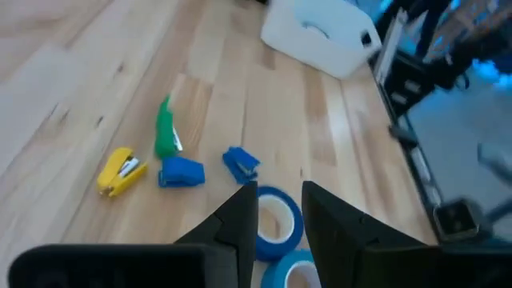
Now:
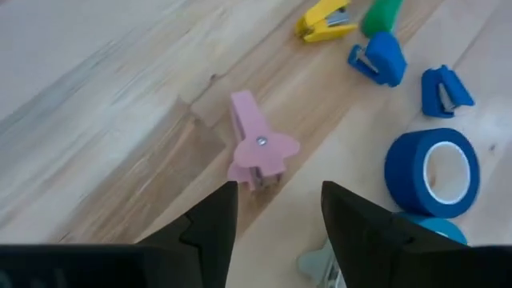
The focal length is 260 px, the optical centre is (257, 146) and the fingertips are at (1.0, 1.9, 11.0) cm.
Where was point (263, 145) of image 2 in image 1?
out of view
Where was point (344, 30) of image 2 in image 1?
[139, 170]
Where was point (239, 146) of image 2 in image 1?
out of view
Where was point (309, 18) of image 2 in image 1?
[102, 182]
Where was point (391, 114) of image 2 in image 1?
[216, 199]
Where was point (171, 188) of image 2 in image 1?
out of view
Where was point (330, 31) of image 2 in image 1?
[128, 179]
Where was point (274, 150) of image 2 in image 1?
out of view
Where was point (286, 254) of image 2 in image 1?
out of view
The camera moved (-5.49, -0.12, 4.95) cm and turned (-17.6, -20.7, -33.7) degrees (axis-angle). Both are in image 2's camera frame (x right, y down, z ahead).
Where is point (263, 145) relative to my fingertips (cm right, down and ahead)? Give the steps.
Same point in image 1: out of view, so can't triangulate
Depth by eye ≈ 12.9 cm
Right of the camera = (x - centre x) · depth / focal length = (263 - 257) · 12.9 / 260 = 0.3 cm
Down from the camera = (y - centre y) · depth / focal length = (145 - 146) · 12.9 / 260 = 0.0 cm
From the fingertips = (right, down, depth) - fingertips = (0.3, 0.0, 12.9) - (1.0, 1.9, 11.0) = (-0.7, -1.9, 1.9) cm
If I closed now, would that point be between the fingertips? no
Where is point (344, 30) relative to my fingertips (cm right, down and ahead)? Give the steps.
Same point in image 1: (139, 170)
Lens distortion: small
With the camera's turn undone = (139, 170) rotated by (17.6, 20.7, 33.7) degrees = (262, 53)
Shift in x = 262 - 344 = -82 px
Pixels from centre = 262 - 257 = 5 px
Depth = (focal length · move right - pixels from centre · move ahead) / shift = (260 · (-5.49) - 5 · 4.95) / (-82) = (-1427.4 - 24.75) / (-82) = -1452.15 / (-82) = 17.7 cm
Right of the camera = (x - centre x) · depth / focal length = (344 - 257) · 17.7 / 260 = 5.9 cm
Down from the camera = (y - centre y) · depth / focal length = (30 - 146) · 17.7 / 260 = -7.9 cm
From the fingertips = (right, down, depth) - fingertips = (5.9, -7.9, 17.7) - (1.0, 1.9, 11.0) = (4.9, -9.8, 6.7) cm
If I closed now, would that point be between the fingertips? no
